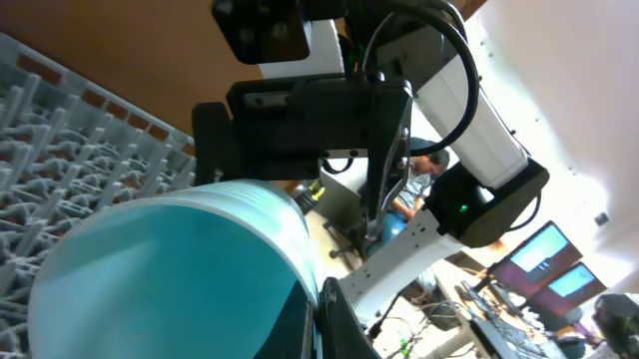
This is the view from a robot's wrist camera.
Query: How far off is the point at (567, 206) from whoever took this picture?
A: 71.8 inches
B: 141.8 inches
Result: B
Query: Taking depth into account, what's the distance between the point at (567, 206) and the point at (536, 73)?
A: 66.9 inches
B: 318.5 inches
C: 146.0 inches
Result: A
Query: Camera-to-point at (221, 134) range?
A: 7.7 inches
B: 5.3 inches
C: 3.7 inches
Result: A
Query: Between the point at (536, 73) and the point at (158, 64), which is nearer the lens?
A: the point at (536, 73)
B: the point at (158, 64)
Result: B
Query: What's the depth of the point at (64, 229) in this frame?
A: 30.5 inches
B: 17.2 inches
Result: B
Query: What's the z-distance of the point at (237, 201) from the camera?
A: 5.1 inches
B: 7.3 inches
C: 3.5 inches
Result: C
Query: The point at (221, 134) from the point at (158, 64), distance?
A: 19.8 inches
B: 39.5 inches
C: 78.8 inches
D: 157.4 inches
Result: A
Query: Let me know the depth of the point at (350, 124).
A: 12.4 inches
B: 8.0 inches
Result: B
